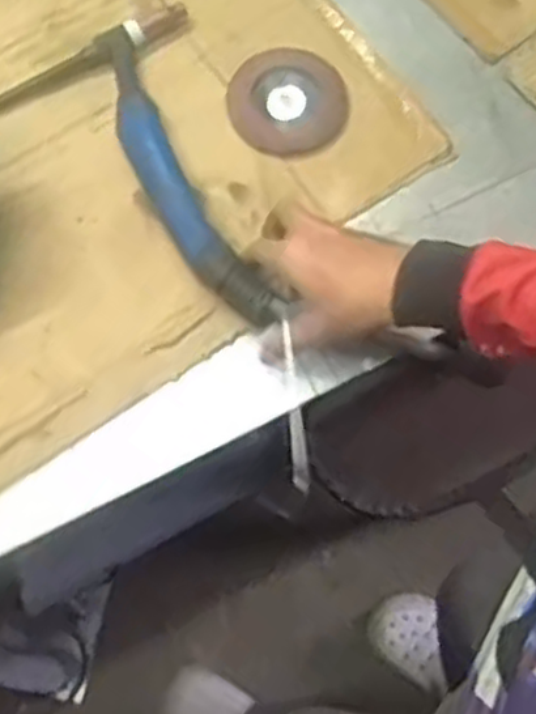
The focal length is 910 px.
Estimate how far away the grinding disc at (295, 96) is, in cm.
73.4
